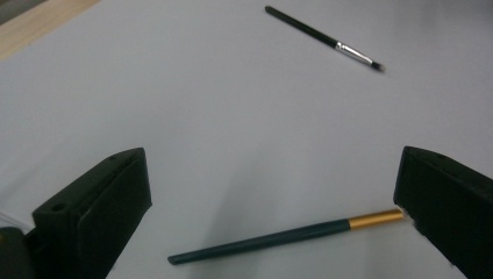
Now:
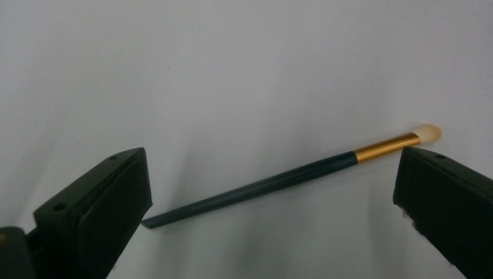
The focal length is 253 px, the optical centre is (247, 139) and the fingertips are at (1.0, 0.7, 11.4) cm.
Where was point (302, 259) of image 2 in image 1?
out of view
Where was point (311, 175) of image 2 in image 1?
[310, 235]
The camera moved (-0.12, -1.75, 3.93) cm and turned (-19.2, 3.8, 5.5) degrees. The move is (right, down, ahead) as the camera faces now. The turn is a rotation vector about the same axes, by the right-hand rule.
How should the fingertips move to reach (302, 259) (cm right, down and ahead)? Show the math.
In image 1: out of view, so can't triangulate
Estimated depth ≈ 12.0 cm
Right of the camera = (x - centre x) · depth / focal length = (302 - 247) · 12.0 / 253 = 2.6 cm
Down from the camera = (y - centre y) · depth / focal length = (259 - 139) · 12.0 / 253 = 5.7 cm
Offset = (right, down, depth) - fingertips = (2.6, 5.7, 12.0) - (1.0, 0.7, 11.4) = (1.6, 5.0, 0.6) cm
Between the fingers? no
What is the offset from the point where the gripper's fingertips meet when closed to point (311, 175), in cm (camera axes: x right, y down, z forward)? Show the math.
In image 1: (310, 235)
Lens distortion: small
Without the rotation = (310, 235) rotated by (19.2, -3.8, -5.5) degrees = (293, 140)
Shift in y = 140 - 175 = -35 px
Pixels from centre = 140 - 139 = 1 px
Depth = (focal length · move down - pixels from centre · move ahead) / shift = (253 · (-1.75) - 1 · 3.93) / (-35) = (-442.75 - 3.93) / (-35) = -446.68 / (-35) = 12.8 cm
Right of the camera = (x - centre x) · depth / focal length = (311 - 247) · 12.8 / 253 = 3.2 cm
Down from the camera = (y - centre y) · depth / focal length = (175 - 139) · 12.8 / 253 = 1.8 cm
Offset = (right, down, depth) - fingertips = (3.2, 1.8, 12.8) - (1.0, 0.7, 11.4) = (2.2, 1.1, 1.4) cm
Between the fingers? maybe
